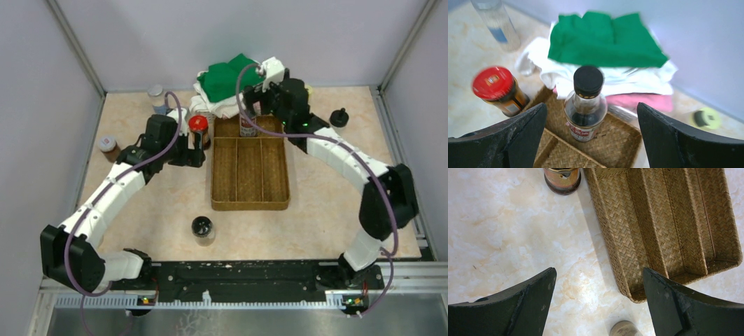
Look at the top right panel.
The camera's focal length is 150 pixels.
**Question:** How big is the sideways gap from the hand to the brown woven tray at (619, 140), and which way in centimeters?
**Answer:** Right 6.1 cm

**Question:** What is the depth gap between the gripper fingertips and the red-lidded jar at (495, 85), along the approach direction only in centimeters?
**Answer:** 8.6 cm

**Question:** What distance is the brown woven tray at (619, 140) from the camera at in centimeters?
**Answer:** 36.9 cm

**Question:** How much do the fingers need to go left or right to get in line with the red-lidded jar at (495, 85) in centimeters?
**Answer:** Left 17.0 cm

